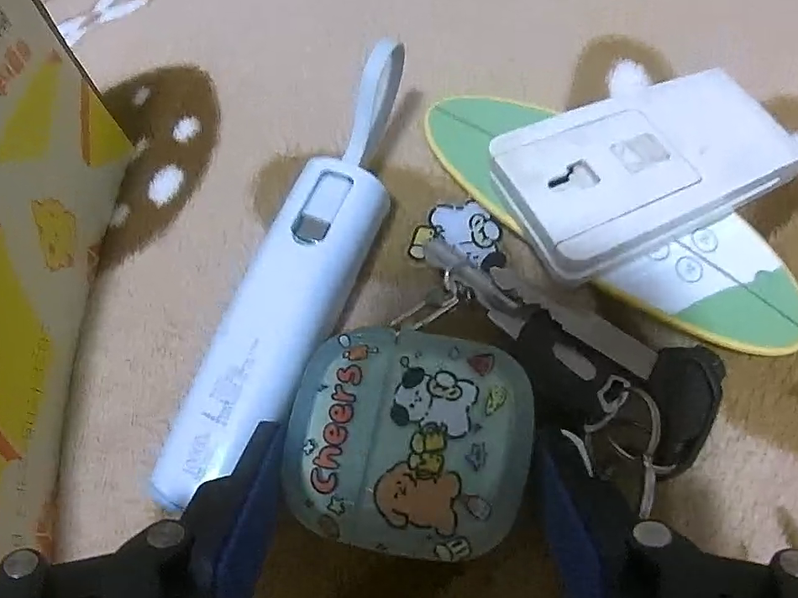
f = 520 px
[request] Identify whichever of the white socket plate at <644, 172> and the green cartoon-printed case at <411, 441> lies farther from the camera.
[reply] The white socket plate
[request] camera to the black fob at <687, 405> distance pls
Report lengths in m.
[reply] 0.119 metres
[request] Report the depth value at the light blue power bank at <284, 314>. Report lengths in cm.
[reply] 13.1 centimetres
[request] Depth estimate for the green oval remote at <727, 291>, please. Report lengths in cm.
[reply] 12.9 centimetres
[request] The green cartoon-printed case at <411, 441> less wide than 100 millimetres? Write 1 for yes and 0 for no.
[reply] 1
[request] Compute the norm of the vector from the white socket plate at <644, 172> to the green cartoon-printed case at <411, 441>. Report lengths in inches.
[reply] 3.8 inches
